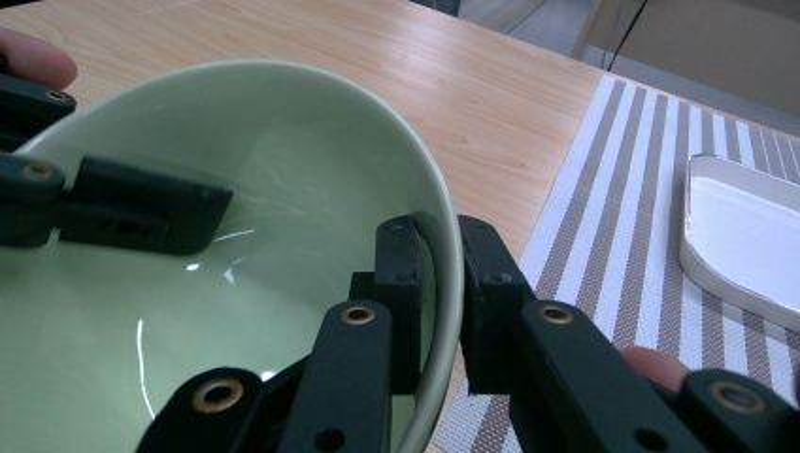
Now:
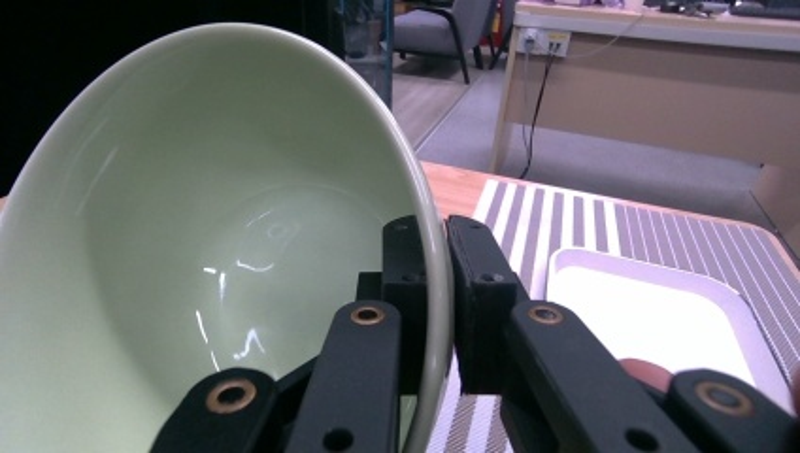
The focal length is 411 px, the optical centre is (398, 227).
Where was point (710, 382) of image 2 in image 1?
on the gripper
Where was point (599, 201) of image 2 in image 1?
[730, 118]
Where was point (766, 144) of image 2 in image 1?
out of view
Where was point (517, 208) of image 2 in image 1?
[638, 110]
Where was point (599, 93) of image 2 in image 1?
[706, 24]
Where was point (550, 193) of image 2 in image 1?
[674, 101]
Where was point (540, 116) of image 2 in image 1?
[628, 41]
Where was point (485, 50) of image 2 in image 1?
out of view
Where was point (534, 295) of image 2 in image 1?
[660, 197]
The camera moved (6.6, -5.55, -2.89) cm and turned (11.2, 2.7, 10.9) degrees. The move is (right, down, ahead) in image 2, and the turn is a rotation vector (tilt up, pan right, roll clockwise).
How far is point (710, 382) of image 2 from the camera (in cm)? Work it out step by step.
Match in image 1: it moves with the camera, so can't triangulate
Estimated depth ≈ 5.8 cm
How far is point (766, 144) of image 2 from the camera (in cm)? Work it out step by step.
Match in image 1: out of view, so can't triangulate
Estimated depth ≈ 133.9 cm
